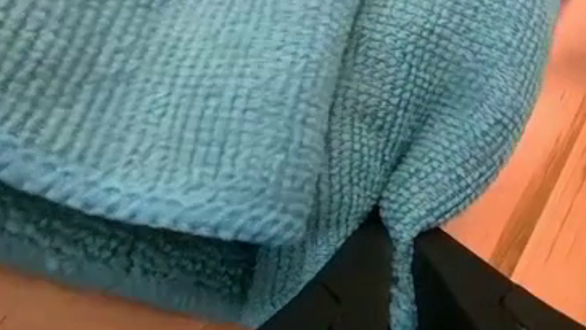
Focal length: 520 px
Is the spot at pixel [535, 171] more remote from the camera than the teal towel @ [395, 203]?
yes
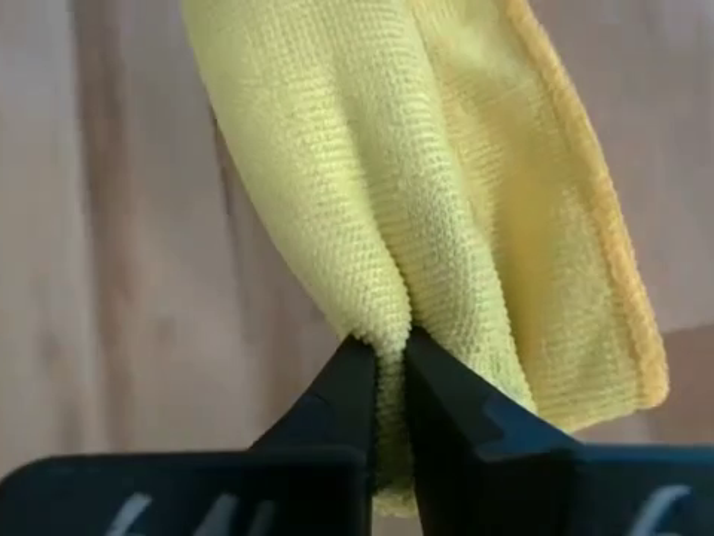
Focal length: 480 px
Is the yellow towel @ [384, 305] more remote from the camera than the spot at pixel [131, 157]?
no
